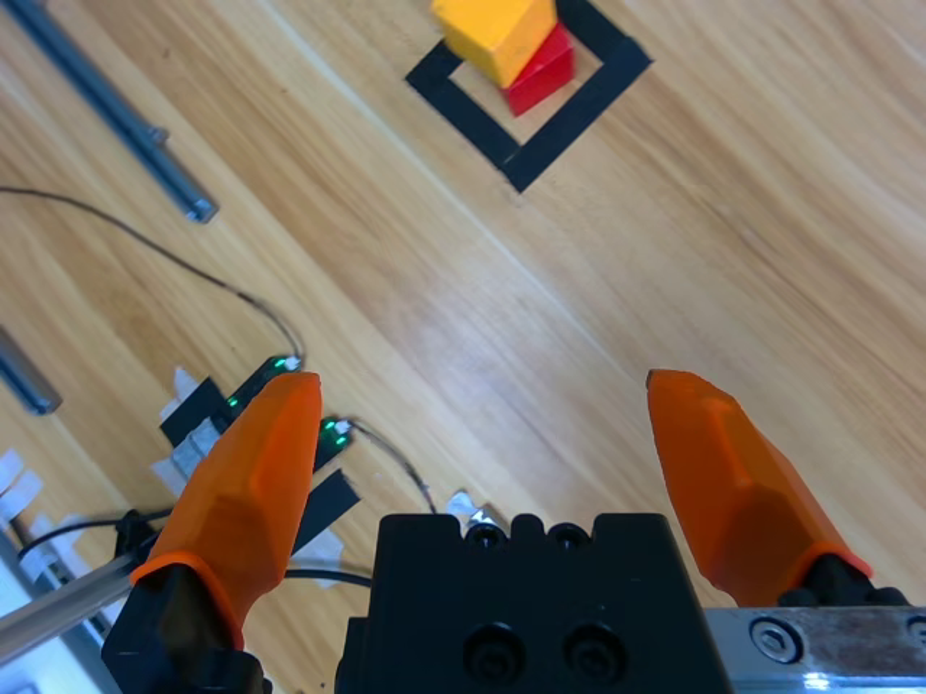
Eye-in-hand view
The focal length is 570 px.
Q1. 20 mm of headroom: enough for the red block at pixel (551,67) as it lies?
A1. No

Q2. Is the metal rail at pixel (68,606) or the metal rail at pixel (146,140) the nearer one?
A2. The metal rail at pixel (68,606)

